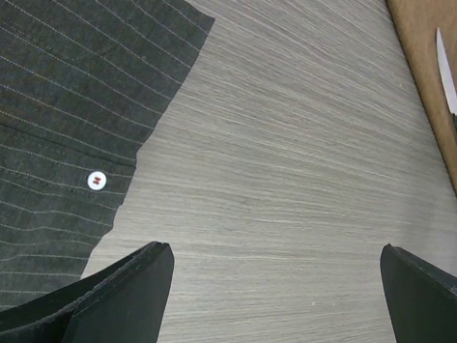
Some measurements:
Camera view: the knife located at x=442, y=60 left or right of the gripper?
I'm going with right.

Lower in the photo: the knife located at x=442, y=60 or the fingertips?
The fingertips are lower in the photo.

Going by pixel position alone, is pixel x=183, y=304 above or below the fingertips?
Pixel x=183, y=304 appears below the fingertips in the 2D image.

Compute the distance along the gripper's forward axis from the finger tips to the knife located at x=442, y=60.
Estimated 34.4 centimeters.

